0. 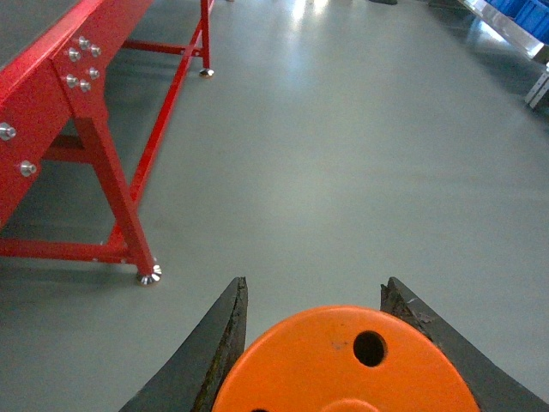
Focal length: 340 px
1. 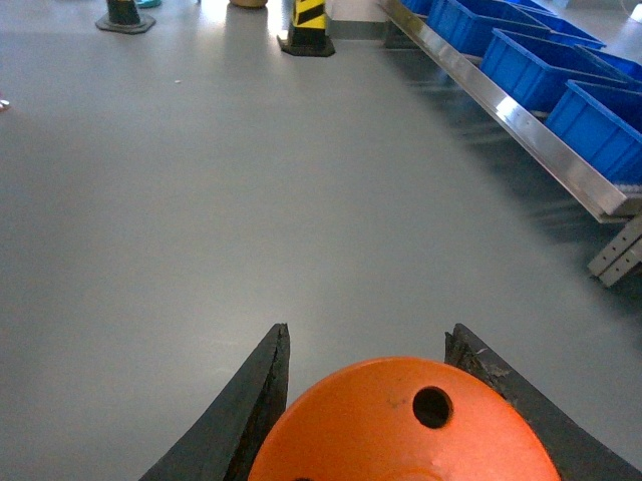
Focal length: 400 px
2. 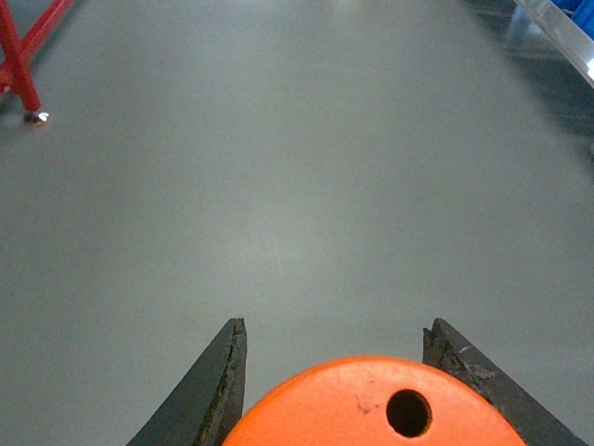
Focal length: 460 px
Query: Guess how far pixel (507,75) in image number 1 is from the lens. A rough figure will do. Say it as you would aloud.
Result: One hundred sixty-three centimetres
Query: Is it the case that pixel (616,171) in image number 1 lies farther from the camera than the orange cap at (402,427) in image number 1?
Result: Yes
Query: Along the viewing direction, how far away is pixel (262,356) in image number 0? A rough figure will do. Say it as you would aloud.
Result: Seven centimetres
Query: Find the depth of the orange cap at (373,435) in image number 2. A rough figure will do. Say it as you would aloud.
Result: Six centimetres
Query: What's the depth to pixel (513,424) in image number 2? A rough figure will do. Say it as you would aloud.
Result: Seven centimetres
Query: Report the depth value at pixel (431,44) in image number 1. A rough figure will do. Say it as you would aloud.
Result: Two hundred one centimetres
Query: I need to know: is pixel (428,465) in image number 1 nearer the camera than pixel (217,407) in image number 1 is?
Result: Yes
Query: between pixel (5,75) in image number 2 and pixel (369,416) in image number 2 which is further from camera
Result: Pixel (5,75) in image number 2
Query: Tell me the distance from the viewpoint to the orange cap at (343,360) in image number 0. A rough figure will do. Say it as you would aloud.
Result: Six centimetres
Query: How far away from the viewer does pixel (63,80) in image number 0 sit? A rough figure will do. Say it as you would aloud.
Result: Forty-nine centimetres
